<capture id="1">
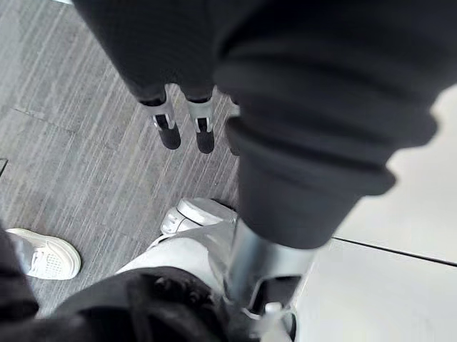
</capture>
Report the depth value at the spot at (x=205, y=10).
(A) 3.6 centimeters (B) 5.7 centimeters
B
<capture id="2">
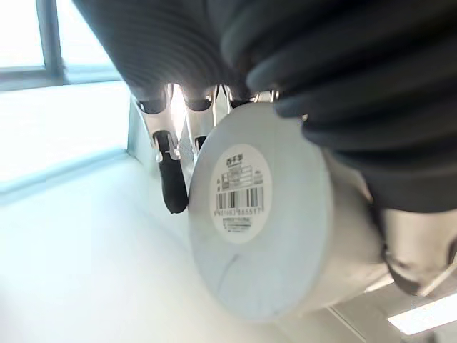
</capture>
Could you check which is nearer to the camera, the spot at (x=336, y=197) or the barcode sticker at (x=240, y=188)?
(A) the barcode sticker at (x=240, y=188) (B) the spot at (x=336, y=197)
B
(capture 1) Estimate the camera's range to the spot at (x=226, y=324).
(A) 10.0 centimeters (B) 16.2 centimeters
A
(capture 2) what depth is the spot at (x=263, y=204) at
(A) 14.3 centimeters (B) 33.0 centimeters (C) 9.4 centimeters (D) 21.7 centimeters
C
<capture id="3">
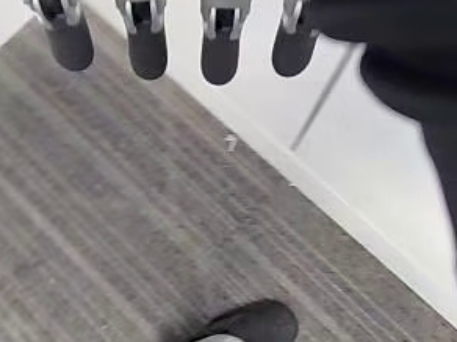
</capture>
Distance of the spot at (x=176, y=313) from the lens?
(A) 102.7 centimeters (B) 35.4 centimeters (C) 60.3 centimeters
C
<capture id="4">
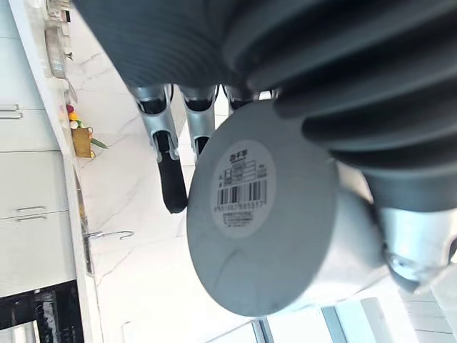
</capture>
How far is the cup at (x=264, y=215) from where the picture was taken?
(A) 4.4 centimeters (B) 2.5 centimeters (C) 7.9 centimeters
C
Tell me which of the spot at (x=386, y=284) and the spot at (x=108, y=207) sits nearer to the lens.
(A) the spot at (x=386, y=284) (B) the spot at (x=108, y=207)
A
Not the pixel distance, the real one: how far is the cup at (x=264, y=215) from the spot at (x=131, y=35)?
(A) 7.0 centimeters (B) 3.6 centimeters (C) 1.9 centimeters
A
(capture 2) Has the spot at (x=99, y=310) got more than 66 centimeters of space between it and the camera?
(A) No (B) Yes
B
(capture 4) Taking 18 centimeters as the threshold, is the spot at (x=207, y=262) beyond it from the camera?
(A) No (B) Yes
A
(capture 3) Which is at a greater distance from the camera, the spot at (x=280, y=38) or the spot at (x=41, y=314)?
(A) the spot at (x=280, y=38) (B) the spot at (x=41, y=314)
B
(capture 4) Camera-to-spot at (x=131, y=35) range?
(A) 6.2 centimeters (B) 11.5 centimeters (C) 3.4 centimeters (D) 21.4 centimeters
A
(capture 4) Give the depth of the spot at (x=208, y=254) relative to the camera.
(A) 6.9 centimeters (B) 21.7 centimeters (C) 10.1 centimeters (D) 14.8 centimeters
C
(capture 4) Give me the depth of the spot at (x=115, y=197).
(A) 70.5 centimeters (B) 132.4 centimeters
B
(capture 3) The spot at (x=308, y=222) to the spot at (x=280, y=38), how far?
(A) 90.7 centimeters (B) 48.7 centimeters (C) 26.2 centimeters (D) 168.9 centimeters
B
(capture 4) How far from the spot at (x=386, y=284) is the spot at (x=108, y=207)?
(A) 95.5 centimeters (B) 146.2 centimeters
B
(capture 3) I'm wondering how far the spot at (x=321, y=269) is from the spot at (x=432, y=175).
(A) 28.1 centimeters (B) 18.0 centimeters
A
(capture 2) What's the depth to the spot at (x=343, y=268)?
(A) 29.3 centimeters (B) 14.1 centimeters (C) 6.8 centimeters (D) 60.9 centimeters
C
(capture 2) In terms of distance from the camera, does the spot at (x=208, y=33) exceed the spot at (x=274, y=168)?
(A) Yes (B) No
B
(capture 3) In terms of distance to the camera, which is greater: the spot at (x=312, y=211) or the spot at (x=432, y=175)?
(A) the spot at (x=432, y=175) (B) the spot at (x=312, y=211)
B
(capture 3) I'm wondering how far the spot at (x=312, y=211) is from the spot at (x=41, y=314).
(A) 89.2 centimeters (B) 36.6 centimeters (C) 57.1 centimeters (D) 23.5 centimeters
B
